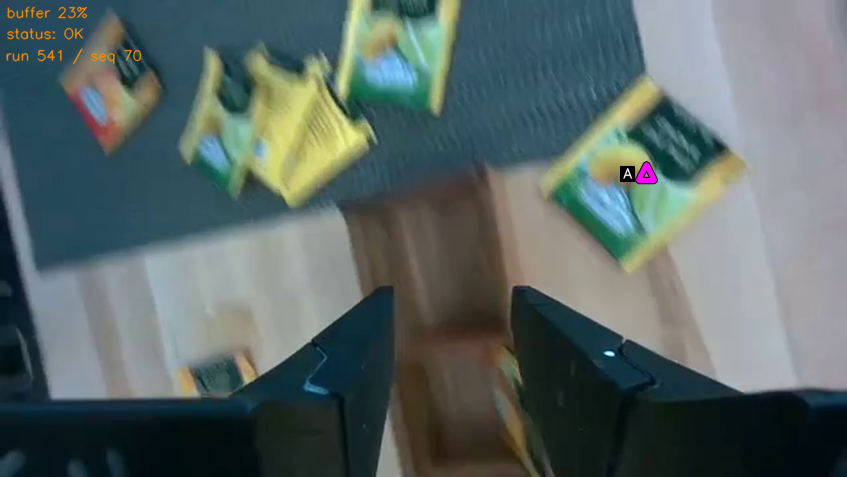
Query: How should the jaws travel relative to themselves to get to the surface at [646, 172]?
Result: 10.6 centimetres to the right / 1.0 centimetres up / 12.3 centimetres forward.
